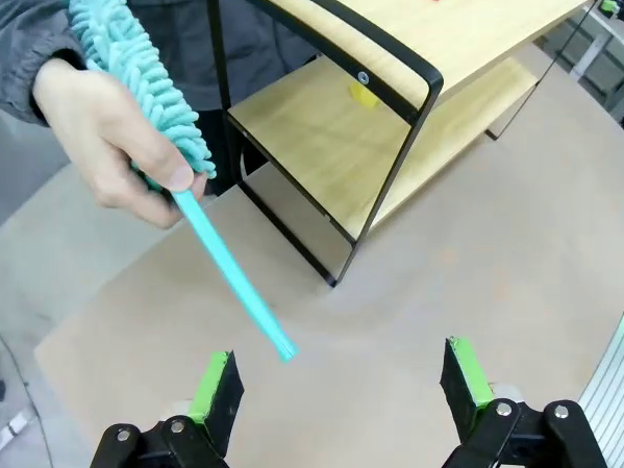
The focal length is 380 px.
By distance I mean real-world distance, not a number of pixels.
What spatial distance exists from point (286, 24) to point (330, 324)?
1.180ft

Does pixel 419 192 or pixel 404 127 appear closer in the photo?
pixel 404 127

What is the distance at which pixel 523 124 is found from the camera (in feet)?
2.085

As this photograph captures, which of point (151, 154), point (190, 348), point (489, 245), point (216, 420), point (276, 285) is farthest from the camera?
point (489, 245)

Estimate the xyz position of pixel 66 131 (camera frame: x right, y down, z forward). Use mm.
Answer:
(-155, -65, 197)

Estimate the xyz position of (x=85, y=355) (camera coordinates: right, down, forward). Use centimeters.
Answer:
(-30.2, 16.1, 42.5)

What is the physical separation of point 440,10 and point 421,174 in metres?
0.185

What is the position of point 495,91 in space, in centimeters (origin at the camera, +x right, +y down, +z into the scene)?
(24.1, -18.9, 43.5)

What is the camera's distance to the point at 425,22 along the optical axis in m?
0.206

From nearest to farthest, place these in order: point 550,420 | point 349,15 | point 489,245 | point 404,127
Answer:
point 550,420 < point 349,15 < point 404,127 < point 489,245

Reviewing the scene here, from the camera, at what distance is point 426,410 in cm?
43.5

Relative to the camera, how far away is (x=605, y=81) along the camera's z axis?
85.09 inches

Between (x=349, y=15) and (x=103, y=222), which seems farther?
(x=103, y=222)

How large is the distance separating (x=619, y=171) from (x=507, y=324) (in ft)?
1.626

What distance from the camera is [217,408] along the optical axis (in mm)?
104

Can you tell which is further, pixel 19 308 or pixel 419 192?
pixel 19 308

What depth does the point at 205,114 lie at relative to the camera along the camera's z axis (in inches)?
25.74

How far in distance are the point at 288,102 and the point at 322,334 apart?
0.280m

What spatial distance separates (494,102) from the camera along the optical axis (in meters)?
0.426

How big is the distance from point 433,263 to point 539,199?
250 mm

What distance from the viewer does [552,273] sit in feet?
1.706

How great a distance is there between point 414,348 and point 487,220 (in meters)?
0.234

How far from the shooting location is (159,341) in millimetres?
444
